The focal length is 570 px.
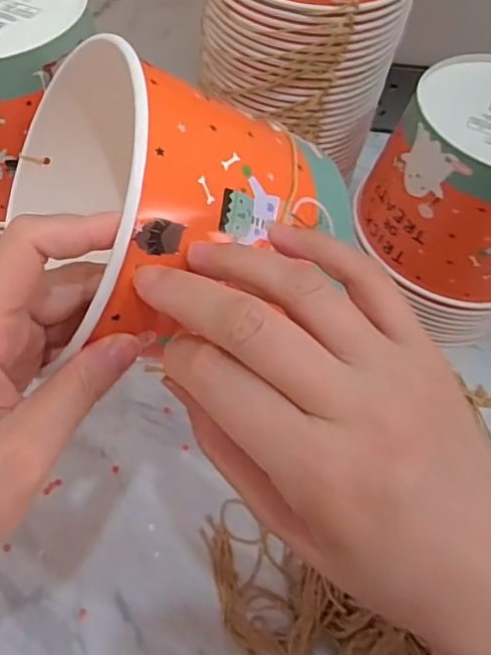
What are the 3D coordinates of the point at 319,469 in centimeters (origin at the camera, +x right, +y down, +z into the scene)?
(1.9, 3.6, 18.6)

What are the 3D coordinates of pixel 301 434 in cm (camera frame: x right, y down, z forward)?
(1.4, 2.7, 18.8)

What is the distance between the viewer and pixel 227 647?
435 mm

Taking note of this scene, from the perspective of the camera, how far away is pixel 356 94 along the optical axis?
1.467 ft

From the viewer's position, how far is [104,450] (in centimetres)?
47.8

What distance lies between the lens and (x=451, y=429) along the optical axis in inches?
8.23

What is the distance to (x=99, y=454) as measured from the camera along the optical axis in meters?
0.476

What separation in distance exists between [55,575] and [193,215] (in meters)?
0.320

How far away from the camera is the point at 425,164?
412mm

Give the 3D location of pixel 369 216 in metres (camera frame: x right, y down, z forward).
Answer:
(0.102, -0.101, 0.492)

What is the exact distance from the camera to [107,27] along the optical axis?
56.0cm

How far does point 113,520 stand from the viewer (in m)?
0.458

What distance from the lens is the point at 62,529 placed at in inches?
17.72

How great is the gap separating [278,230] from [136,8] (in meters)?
0.456

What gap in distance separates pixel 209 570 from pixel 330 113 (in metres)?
0.349

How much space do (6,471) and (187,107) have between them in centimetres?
15.3
